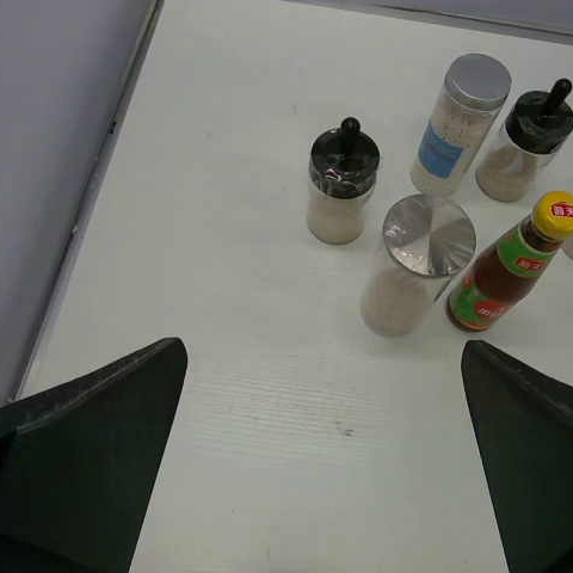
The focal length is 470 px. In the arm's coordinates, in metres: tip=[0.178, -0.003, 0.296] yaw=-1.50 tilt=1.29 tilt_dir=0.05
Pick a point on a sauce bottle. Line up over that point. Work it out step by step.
Sauce bottle: pixel (513, 265)
Where the gripper would land: (303, 441)
Offset right in the picture ≈ 0.151 m
Offset up in the picture ≈ 0.116 m
Picture right, in the arm's axes = (cos(yaw), sin(yaw)) = (cos(-1.50), sin(-1.50)) = (0.071, -0.997)
Picture up, in the arm's axes = (-sin(yaw), cos(yaw)) = (0.997, 0.071)
Move = offset right × picture right + offset up × picture up = 0.151 × (0.071, -0.997) + 0.116 × (0.997, 0.071) = (0.126, -0.142) m
Target = tip + move = (0.178, -0.003) + (0.126, -0.142) = (0.304, -0.145) m
Distance to move = √(0.126² + (-0.142)²) = 0.190 m
Lined up already (within 0.02 m)? 0.190 ≥ 0.02, so no
